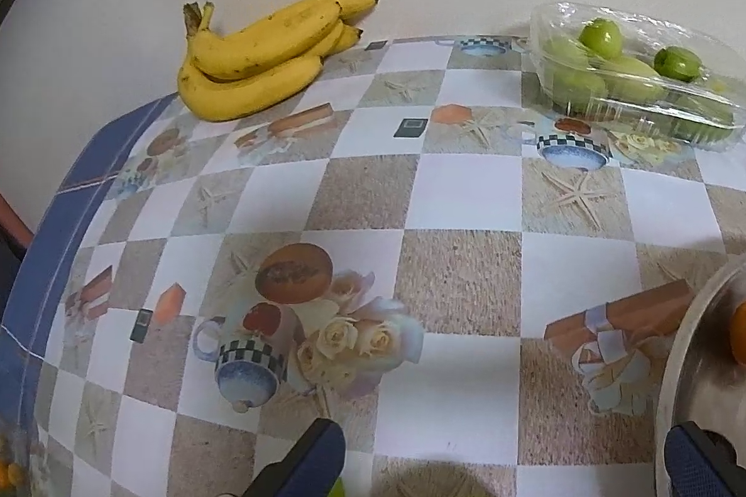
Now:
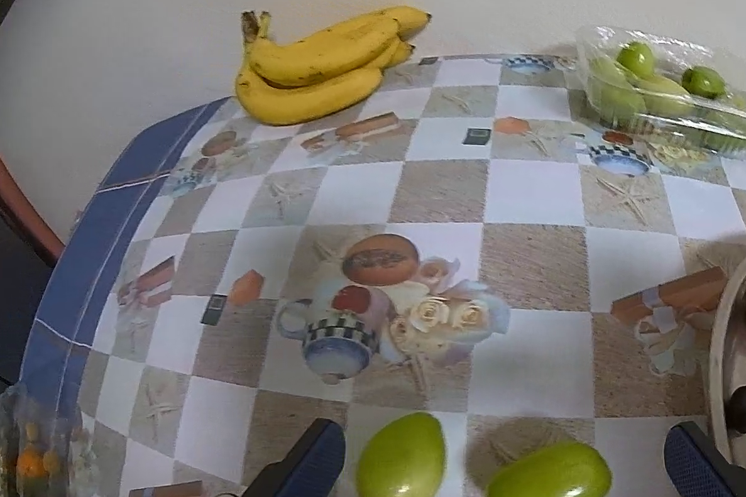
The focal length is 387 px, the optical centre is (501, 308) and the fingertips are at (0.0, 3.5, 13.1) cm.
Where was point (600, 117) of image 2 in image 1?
[553, 102]
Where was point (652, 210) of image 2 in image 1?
[606, 211]
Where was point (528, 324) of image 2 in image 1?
[445, 351]
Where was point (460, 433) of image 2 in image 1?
[365, 476]
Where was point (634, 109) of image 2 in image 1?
[592, 92]
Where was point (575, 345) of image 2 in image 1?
[499, 377]
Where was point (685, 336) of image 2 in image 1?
[635, 366]
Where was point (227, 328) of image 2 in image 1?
[151, 346]
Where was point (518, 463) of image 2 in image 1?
out of view
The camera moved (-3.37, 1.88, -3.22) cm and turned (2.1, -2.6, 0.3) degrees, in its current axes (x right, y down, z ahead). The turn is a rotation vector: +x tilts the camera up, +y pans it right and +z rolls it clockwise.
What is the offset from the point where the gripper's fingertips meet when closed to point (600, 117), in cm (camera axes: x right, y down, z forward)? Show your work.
Same point in image 1: (553, 102)
Lens distortion: too large to triangulate
Estimated depth ≈ 29.3 cm
Right of the camera ≈ 8.4 cm
Down from the camera ≈ -16.3 cm
Offset = (right, down, depth) - fingertips = (8.4, -16.3, 29.3) - (0.0, 3.5, 13.1) = (8.4, -19.8, 16.2) cm
If I closed now, would that point be between the fingertips? no
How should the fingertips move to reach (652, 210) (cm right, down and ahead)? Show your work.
Same point in image 1: (606, 211)
Lens distortion: too large to triangulate
Estimated depth ≈ 25.3 cm
Right of the camera ≈ 10.7 cm
Down from the camera ≈ -6.9 cm
Offset = (right, down, depth) - fingertips = (10.7, -6.9, 25.3) - (0.0, 3.5, 13.1) = (10.7, -10.4, 12.2) cm
If I closed now, would that point be between the fingertips? no
